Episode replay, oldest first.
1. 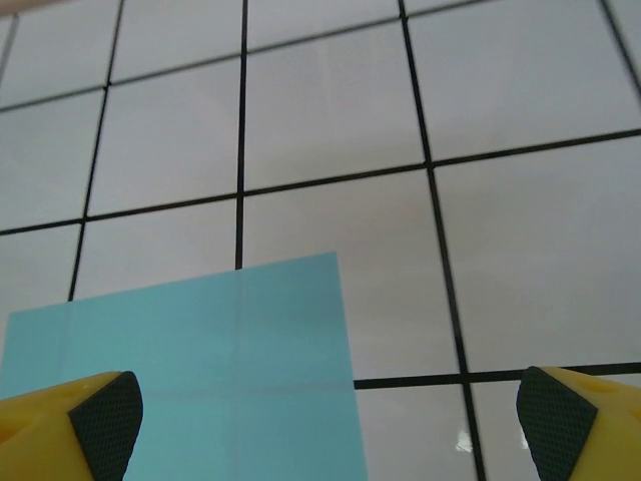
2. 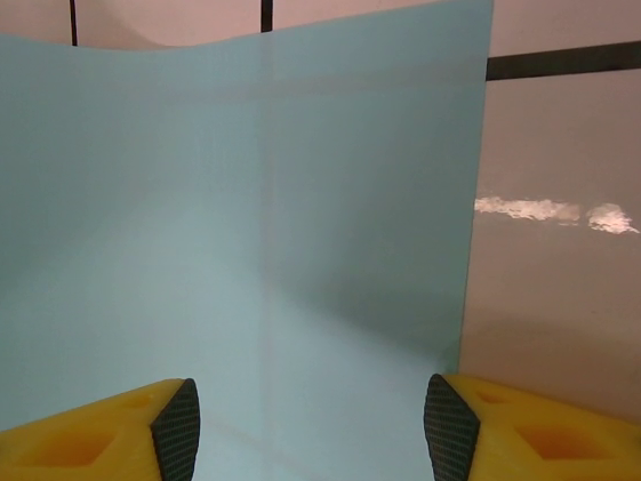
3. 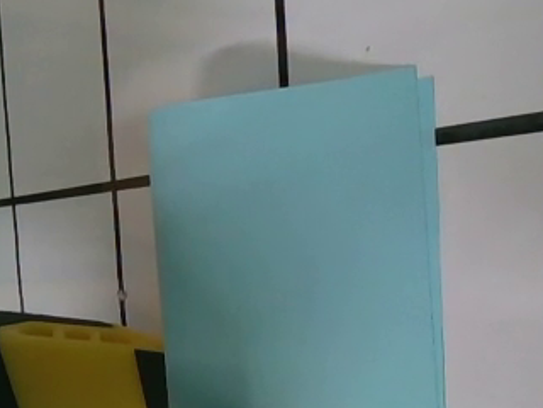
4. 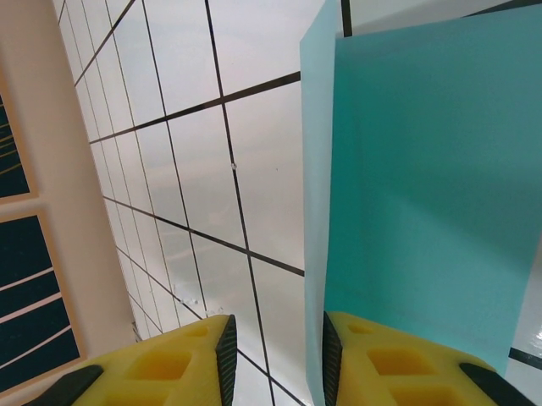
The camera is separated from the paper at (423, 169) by 4.5 inches.
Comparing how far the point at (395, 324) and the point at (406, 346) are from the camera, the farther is the point at (395, 324).
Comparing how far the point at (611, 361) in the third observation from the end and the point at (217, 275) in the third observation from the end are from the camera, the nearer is the point at (611, 361) in the third observation from the end.
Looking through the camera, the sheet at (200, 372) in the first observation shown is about 7.3 inches away.
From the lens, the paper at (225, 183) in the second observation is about 5.0 inches away.
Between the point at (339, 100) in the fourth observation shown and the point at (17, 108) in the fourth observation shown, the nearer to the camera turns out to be the point at (339, 100) in the fourth observation shown.
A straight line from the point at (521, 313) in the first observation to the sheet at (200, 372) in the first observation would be 5.7 inches long.
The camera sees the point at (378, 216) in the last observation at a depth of 5.2 inches.
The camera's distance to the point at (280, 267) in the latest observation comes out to 7.9 inches.
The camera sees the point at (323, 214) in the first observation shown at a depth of 7.8 inches.
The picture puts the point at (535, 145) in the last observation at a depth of 3.4 inches.
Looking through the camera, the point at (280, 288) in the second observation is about 4.7 inches away.
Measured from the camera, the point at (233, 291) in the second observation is 5.1 inches away.
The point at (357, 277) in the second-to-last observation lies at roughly 6.4 inches from the camera.
